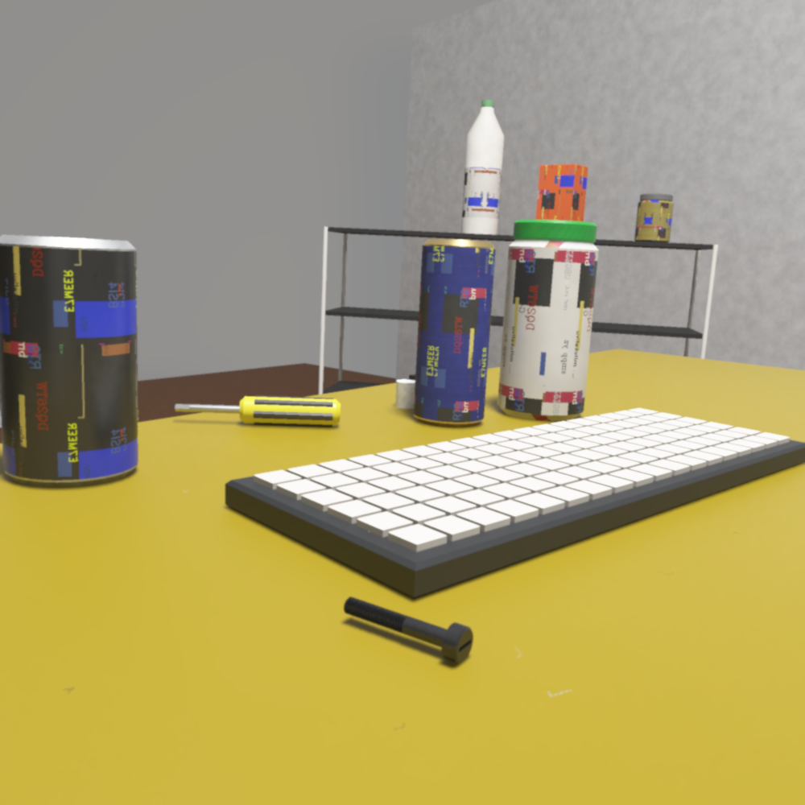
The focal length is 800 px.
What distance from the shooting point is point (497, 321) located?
188.7cm

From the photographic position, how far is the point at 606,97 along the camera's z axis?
4268 millimetres

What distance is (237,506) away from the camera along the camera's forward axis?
37.2 cm

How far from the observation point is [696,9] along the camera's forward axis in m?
3.804

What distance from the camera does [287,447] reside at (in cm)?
50.1

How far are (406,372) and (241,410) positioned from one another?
17.638 feet

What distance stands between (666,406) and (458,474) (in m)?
0.388

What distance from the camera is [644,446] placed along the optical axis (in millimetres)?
481

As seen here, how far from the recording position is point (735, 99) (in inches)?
144.68

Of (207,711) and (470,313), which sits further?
(470,313)

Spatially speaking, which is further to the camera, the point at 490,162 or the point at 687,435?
the point at 490,162

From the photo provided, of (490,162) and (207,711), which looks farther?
(490,162)

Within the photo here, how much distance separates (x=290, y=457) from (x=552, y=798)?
0.314 m

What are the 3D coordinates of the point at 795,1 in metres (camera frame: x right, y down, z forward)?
(1.677, -1.711, 3.422)

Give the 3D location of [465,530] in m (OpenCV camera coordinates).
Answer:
(0.025, 0.050, 0.316)

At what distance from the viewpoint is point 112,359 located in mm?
398

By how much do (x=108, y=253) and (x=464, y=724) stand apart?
0.283m
